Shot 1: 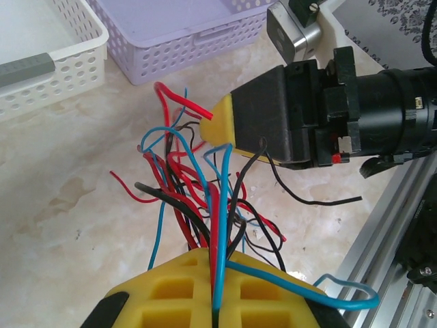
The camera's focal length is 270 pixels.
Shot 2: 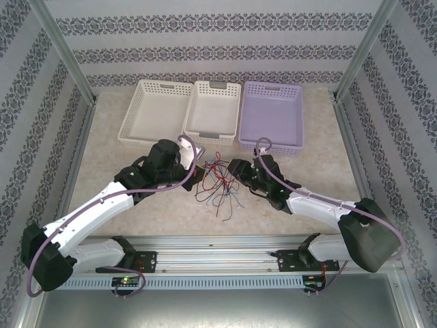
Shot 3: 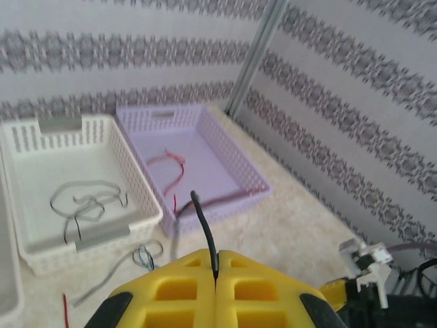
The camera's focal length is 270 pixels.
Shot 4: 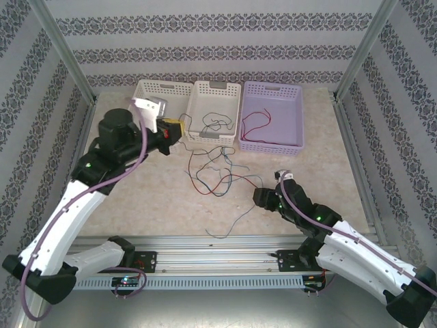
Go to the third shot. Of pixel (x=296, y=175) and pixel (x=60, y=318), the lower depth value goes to pixel (x=60, y=318).
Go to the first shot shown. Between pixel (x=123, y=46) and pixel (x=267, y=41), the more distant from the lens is pixel (x=267, y=41).
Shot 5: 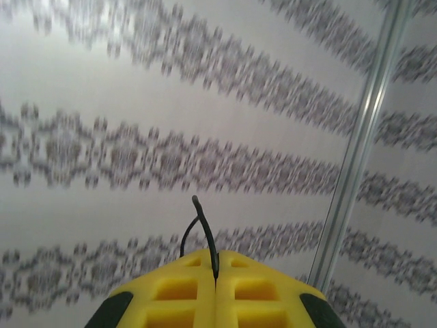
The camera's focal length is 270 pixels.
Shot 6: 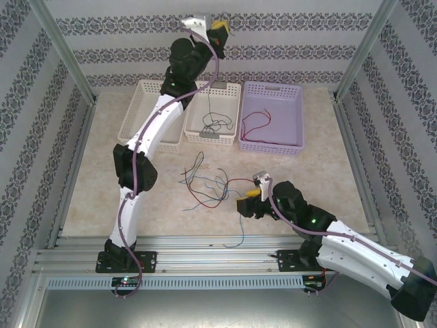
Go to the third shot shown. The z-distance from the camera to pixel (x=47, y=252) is 362 mm.
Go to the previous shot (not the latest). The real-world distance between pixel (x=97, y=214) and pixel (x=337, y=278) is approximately 577 mm.
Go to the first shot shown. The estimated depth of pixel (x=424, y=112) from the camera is 159 mm.
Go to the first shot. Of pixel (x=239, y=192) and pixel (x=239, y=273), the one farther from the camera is pixel (x=239, y=192).
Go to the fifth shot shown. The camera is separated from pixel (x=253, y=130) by 409 mm.
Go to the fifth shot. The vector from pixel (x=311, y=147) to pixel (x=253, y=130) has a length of 167 mm.
